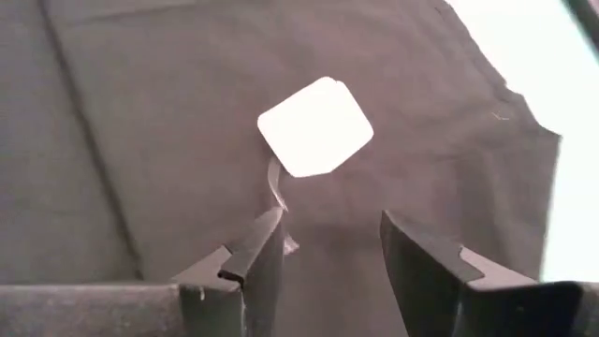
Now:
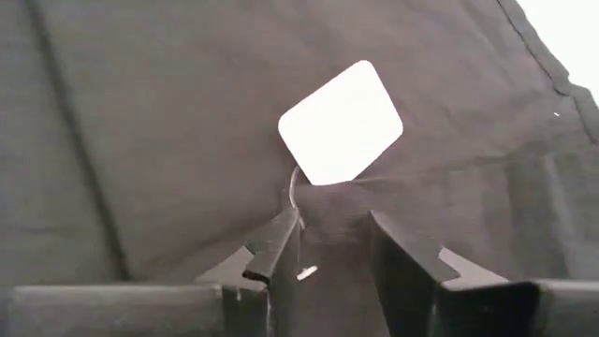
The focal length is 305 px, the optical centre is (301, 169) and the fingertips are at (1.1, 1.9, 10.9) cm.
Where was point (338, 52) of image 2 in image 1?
[310, 65]
